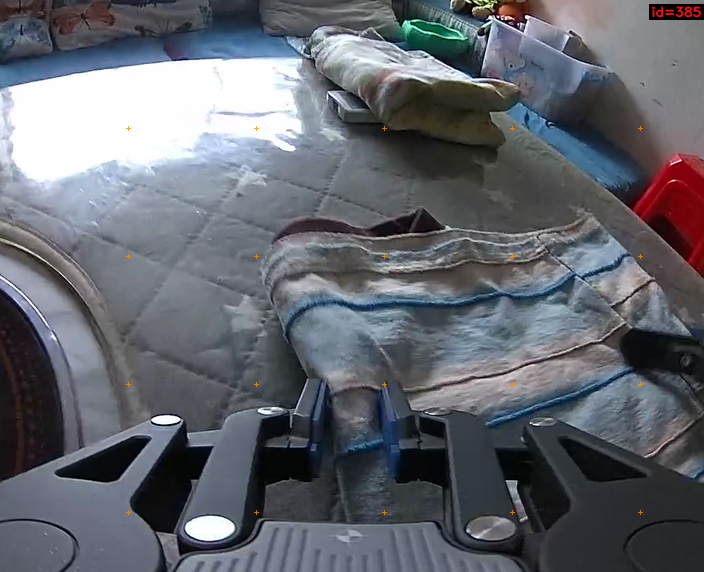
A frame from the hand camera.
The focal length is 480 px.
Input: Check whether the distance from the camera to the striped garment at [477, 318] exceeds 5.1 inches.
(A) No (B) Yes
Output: (B) Yes
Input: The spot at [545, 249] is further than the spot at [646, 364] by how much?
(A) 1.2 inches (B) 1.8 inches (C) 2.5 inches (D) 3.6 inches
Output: (C) 2.5 inches
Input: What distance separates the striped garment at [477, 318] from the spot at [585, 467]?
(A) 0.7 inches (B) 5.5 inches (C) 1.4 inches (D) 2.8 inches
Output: (B) 5.5 inches
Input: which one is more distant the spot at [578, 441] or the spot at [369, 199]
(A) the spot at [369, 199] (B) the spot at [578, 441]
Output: (A) the spot at [369, 199]
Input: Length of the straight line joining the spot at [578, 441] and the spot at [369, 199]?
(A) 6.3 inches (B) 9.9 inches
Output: (B) 9.9 inches
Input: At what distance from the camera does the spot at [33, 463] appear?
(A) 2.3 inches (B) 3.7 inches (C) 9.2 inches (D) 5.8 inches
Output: (D) 5.8 inches
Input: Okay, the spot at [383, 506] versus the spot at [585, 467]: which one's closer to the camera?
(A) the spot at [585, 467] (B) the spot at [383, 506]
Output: (A) the spot at [585, 467]
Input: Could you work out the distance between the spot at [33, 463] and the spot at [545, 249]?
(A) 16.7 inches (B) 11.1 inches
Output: (B) 11.1 inches
